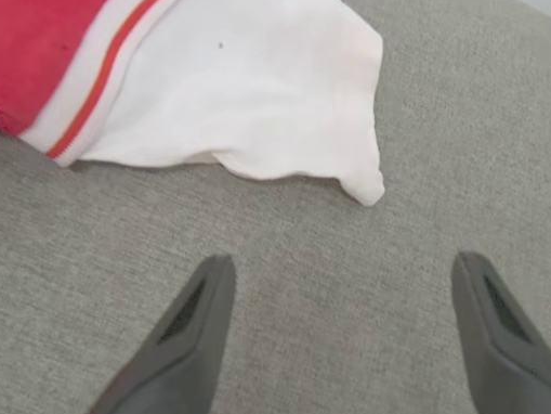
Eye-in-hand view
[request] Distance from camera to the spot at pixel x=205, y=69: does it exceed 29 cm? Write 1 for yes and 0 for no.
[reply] 0
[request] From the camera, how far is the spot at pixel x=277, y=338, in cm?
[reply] 18.4 cm
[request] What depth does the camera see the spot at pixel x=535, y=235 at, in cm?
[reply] 23.0 cm
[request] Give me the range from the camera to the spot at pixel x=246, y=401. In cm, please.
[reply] 17.4 cm
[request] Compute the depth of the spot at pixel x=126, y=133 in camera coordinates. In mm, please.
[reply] 193 mm
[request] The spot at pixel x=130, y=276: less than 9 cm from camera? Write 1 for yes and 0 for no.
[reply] 0
